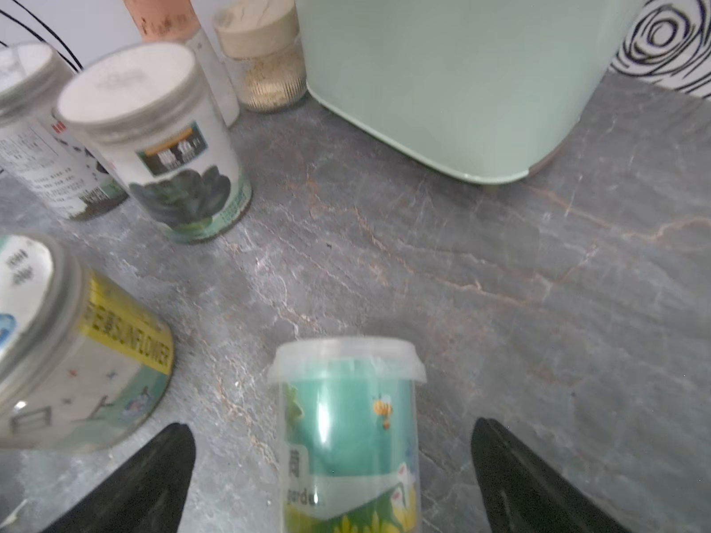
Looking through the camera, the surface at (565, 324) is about 18.0 centimeters away.
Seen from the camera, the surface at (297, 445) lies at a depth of 10.2 centimeters.
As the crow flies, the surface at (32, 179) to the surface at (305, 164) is 21.3 centimeters.
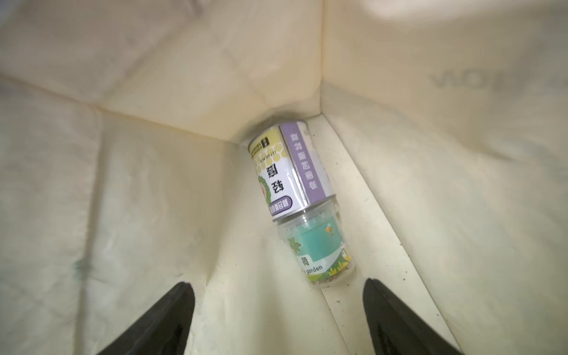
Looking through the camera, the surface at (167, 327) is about 7.5 centimeters away.
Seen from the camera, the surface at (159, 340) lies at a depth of 7.1 centimeters.
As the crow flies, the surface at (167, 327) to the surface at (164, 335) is 0.2 centimeters.
